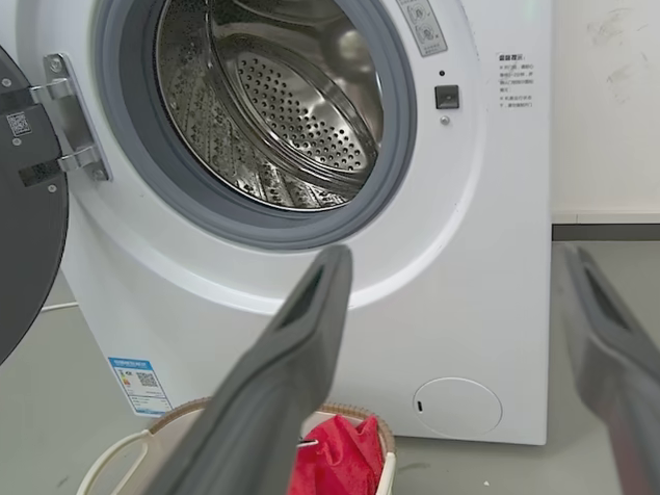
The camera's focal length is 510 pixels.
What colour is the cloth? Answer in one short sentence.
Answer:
The cloth is red.
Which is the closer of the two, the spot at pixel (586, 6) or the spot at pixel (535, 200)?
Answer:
The spot at pixel (535, 200) is the nearer one.
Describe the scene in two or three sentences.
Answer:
A white front-loading washing machine stands with its round door open, showing a shiny metal drum. Below it is a basket with red cloth inside. Two dark gripper fingers reach in from the bottom of the view.
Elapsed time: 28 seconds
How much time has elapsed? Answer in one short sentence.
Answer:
28 seconds have elapsed.
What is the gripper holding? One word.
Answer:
Nothing
